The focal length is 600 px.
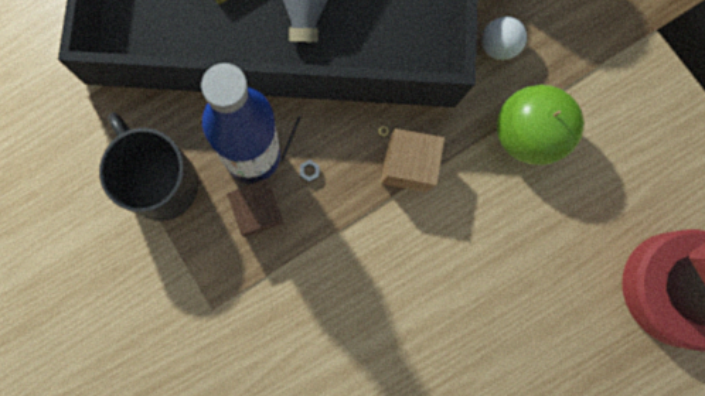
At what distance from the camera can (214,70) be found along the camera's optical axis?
15.50 inches

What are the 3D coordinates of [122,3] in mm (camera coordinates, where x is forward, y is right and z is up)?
(629, -257, 218)

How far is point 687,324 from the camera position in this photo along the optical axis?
601 mm

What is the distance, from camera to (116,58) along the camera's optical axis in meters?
0.55

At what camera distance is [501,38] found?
0.62 m

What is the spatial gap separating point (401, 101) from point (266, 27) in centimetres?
16.6

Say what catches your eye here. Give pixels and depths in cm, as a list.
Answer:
- block (255, 208): 57.1 cm
- bottle (239, 125): 44.2 cm
- ball (504, 38): 61.9 cm

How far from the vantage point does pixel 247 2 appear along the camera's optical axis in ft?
2.10

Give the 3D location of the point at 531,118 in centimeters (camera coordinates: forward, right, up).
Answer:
(58.0, 16.1, 7.4)

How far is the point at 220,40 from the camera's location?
24.90 inches

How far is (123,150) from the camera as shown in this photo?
556 millimetres

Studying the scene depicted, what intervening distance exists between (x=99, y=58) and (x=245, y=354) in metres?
0.33

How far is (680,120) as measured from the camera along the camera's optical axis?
0.67 m
